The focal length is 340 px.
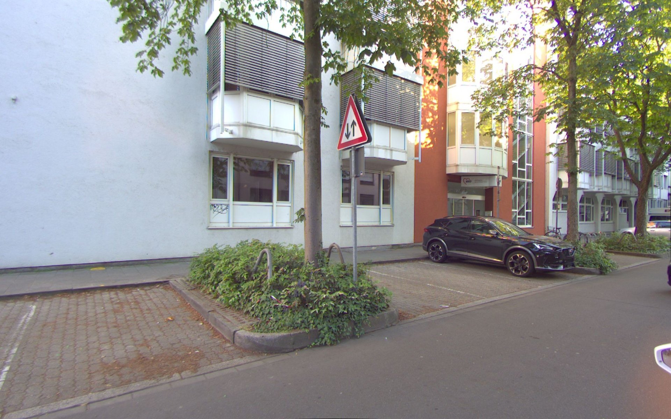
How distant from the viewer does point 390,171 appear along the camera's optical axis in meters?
14.2

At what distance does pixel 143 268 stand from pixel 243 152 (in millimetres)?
4127

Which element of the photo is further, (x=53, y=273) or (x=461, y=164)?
(x=461, y=164)

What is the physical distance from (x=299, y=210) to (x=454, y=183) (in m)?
17.4

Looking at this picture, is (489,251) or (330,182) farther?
(330,182)

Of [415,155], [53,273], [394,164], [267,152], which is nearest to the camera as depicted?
[53,273]

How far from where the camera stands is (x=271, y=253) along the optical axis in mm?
5655

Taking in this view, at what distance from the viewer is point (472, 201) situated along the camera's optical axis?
20.3 meters

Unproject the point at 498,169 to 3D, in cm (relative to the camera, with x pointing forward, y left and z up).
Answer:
(1700, -794, 200)

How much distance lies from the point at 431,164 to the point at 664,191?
45175 mm

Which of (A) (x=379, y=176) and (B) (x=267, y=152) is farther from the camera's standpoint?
(A) (x=379, y=176)

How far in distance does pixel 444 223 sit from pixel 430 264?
1570 mm

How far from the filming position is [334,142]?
5.40 m

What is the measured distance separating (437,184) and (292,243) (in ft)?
37.6

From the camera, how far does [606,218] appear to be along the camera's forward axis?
103 ft

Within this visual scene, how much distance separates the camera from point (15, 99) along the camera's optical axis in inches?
289

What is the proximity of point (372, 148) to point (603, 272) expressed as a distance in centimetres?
769

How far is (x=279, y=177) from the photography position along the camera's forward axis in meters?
14.1

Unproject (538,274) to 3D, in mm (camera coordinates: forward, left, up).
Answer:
(9224, -5377, -1602)

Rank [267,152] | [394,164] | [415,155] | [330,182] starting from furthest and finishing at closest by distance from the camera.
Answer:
1. [394,164]
2. [415,155]
3. [330,182]
4. [267,152]

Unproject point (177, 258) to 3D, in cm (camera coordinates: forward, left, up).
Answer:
(925, 431, -122)

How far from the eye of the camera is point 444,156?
16.7m

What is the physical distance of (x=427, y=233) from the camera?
1154 cm
